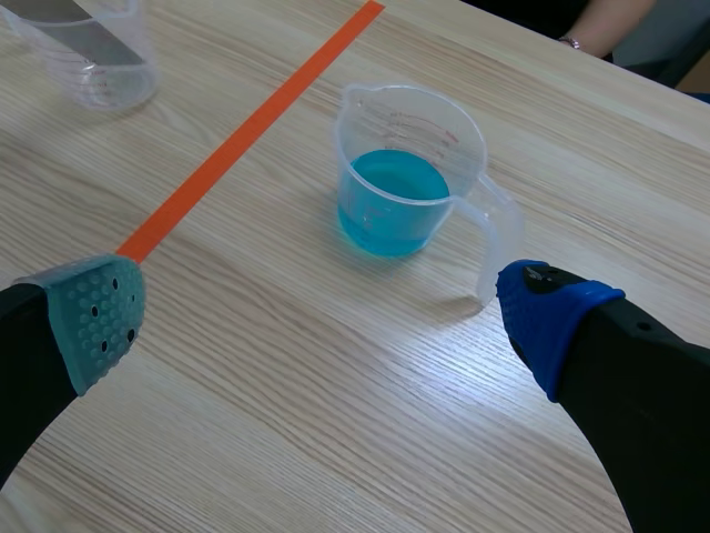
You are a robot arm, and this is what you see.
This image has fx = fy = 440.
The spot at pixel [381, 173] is 0.02 m above the work surface.
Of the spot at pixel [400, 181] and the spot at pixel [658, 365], the spot at pixel [658, 365] is higher.
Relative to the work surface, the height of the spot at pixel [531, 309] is 0.19 m.
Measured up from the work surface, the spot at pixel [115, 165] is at 0.00 m.
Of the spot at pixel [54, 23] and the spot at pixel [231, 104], the spot at pixel [54, 23] is higher.
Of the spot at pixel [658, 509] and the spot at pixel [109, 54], the spot at pixel [658, 509] is higher.
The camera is 0.28 m above the work surface.
